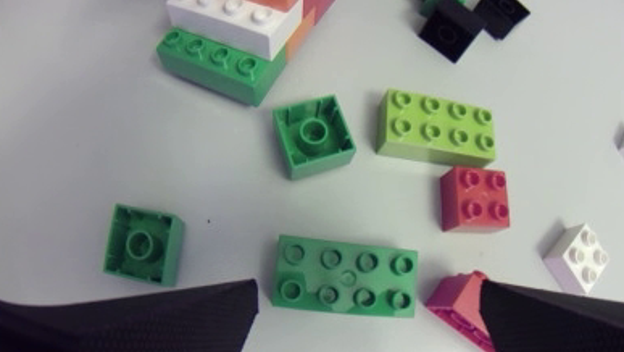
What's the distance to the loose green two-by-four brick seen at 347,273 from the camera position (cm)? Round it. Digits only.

15

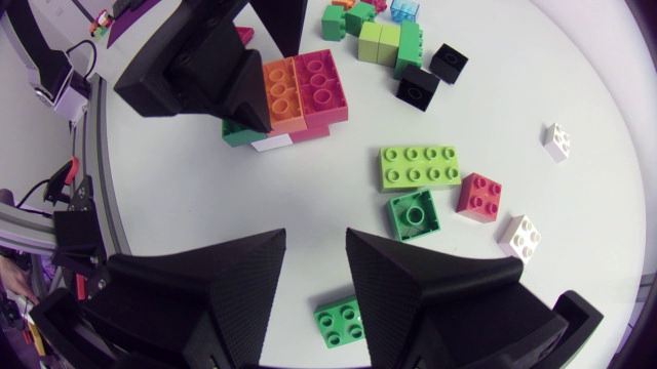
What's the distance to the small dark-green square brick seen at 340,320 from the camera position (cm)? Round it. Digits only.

14

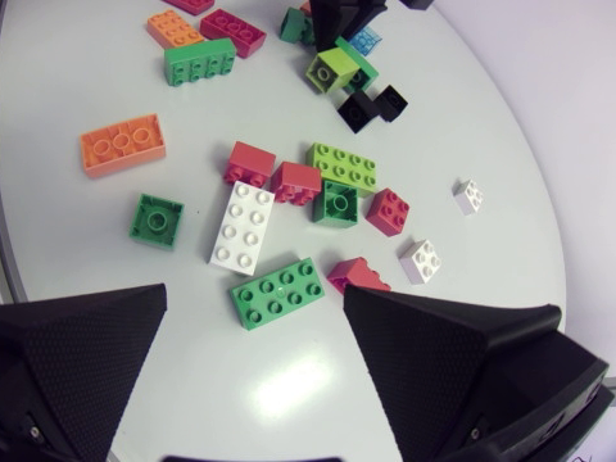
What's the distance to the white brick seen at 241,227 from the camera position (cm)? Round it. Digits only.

20

